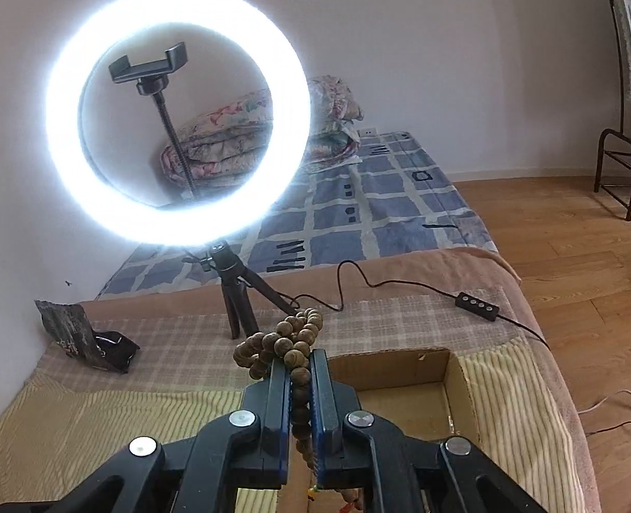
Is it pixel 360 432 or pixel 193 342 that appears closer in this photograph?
pixel 360 432

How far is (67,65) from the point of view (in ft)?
0.562

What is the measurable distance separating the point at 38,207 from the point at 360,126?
4.513 feet

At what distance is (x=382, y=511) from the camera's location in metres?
0.045

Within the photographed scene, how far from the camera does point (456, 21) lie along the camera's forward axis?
1103mm

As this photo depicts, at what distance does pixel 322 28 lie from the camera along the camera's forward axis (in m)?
1.202

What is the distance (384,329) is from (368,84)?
1.311 m

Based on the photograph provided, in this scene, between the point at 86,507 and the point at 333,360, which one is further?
the point at 333,360

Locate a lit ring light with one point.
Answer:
[177,115]

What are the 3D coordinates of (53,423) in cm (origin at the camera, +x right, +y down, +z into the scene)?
(-45.6, 29.0, 35.5)

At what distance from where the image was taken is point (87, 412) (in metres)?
0.380

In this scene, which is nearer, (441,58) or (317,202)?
(317,202)

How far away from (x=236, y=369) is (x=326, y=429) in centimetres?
39.6

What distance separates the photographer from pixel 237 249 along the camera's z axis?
0.757 meters

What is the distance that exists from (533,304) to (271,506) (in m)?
0.902

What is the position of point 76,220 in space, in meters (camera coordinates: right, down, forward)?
(-0.660, -0.109, 0.696)

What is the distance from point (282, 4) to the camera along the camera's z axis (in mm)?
1138

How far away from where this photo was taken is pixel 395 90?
1.357 meters
